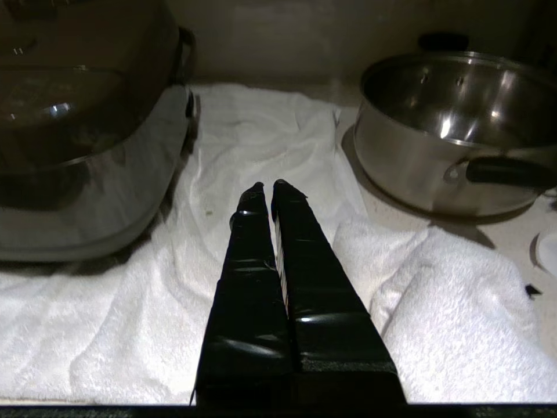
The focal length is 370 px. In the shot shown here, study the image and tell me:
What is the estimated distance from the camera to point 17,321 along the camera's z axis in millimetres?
327

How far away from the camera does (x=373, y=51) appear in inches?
25.48

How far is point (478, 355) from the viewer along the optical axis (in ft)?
0.873

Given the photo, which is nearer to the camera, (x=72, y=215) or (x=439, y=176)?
(x=72, y=215)

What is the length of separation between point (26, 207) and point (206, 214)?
7.55 inches

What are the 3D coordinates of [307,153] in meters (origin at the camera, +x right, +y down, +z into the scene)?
(0.039, -0.080, 0.546)

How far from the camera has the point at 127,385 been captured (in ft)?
0.963

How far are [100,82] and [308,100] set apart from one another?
406mm

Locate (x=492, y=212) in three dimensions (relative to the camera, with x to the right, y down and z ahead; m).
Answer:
(0.250, 0.004, 0.461)

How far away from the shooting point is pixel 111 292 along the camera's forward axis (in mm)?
357

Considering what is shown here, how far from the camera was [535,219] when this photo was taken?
0.495m

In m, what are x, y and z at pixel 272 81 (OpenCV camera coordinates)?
(-0.014, -0.228, 0.670)

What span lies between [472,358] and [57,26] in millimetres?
453

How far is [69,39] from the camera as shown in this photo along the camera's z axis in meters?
0.323

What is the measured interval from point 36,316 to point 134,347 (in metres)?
0.107

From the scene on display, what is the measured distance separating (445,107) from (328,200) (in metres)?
0.254

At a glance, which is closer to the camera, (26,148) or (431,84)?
(26,148)

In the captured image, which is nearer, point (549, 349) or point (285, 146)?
point (549, 349)

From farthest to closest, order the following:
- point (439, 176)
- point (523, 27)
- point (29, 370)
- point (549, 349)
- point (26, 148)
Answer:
1. point (523, 27)
2. point (439, 176)
3. point (549, 349)
4. point (29, 370)
5. point (26, 148)

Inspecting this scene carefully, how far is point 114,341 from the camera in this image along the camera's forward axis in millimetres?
317

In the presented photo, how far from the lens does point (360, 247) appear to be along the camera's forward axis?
37.5 centimetres

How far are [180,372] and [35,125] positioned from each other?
22.6cm

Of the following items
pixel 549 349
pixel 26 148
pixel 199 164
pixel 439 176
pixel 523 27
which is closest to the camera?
pixel 26 148
